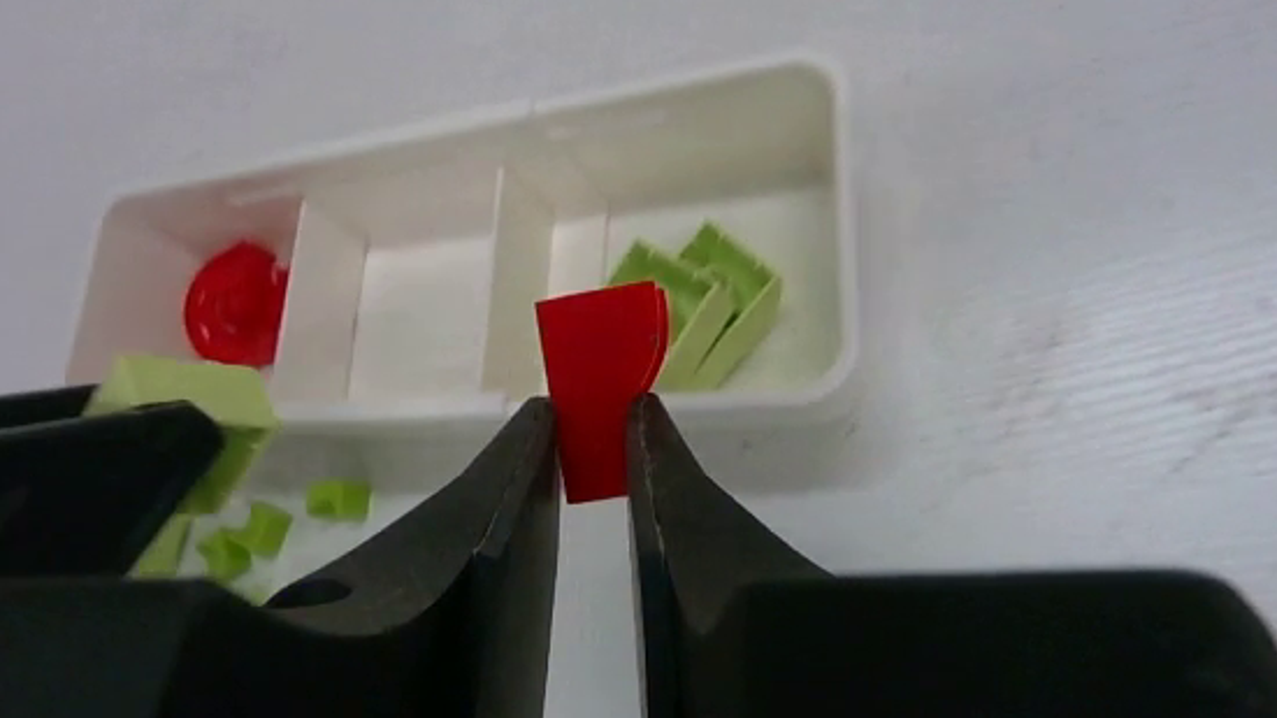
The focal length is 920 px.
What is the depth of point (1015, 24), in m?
0.290
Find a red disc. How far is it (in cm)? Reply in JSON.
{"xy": [237, 291], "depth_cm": 36.8}
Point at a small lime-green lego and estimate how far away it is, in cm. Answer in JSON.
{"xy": [340, 500], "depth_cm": 32.6}
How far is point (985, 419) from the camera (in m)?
0.259
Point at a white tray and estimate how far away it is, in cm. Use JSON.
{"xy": [423, 242], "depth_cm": 35.9}
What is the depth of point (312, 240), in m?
0.342
